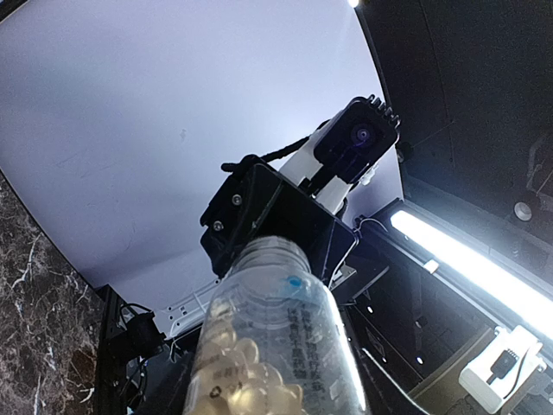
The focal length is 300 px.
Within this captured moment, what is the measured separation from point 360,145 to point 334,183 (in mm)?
34

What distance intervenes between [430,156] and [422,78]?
877 millimetres

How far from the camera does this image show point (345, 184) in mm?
192

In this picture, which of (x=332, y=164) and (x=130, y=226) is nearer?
(x=332, y=164)

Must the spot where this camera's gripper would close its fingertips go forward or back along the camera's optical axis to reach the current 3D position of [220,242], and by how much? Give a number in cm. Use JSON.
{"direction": "forward", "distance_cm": 8.3}

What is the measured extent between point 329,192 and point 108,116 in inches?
22.42

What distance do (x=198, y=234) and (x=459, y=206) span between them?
8.954 ft

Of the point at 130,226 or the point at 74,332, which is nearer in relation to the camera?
the point at 74,332

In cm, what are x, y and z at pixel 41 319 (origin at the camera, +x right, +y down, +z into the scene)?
(-39.8, 19.4, 38.8)

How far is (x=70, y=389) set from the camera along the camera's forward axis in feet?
1.148

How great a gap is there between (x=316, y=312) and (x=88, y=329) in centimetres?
61.9

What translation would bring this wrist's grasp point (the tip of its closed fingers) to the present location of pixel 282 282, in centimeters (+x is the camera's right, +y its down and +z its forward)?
(0.2, -3.0, 0.1)

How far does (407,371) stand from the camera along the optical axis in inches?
191.93

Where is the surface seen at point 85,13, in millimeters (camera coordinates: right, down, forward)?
(-396, -419, 455)

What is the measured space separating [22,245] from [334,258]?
58.2 centimetres

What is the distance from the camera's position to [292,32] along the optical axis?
0.632 m

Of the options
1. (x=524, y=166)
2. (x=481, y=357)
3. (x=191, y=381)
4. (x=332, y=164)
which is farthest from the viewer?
(x=524, y=166)

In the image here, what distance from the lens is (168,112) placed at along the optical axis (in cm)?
61.4

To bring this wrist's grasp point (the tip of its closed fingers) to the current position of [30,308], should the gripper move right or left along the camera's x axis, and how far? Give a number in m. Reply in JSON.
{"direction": "left", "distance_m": 0.412}

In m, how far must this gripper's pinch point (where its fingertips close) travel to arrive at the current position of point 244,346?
0.031

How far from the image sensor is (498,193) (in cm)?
226.1

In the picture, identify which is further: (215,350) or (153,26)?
(153,26)

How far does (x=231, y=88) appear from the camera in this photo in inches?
25.26

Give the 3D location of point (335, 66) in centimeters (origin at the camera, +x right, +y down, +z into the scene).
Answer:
(17.4, -37.1, 70.1)

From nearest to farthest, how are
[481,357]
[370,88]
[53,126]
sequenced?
1. [481,357]
2. [53,126]
3. [370,88]

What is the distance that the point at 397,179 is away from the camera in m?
0.916

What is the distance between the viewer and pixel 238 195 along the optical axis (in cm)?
18.4
